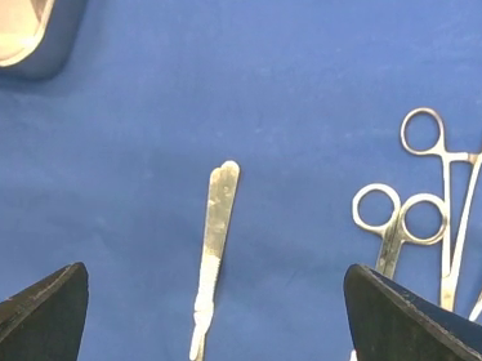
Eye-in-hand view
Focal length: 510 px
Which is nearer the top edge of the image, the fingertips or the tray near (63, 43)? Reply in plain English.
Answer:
The tray near (63, 43) is nearer the top of the image than the fingertips.
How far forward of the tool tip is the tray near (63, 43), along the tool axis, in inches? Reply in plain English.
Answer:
Counting only the direction the gripper points, the tray near (63, 43) is ahead of the jaw tips by 9.6 in.
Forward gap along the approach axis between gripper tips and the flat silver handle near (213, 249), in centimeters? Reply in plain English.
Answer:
The forward distance from the fingertips along the approach axis to the flat silver handle near (213, 249) is 10.5 cm.
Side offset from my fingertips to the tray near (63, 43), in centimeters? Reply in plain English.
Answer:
The lateral move that lines the hand up with the tray near (63, 43) is 11.1 cm to the left.
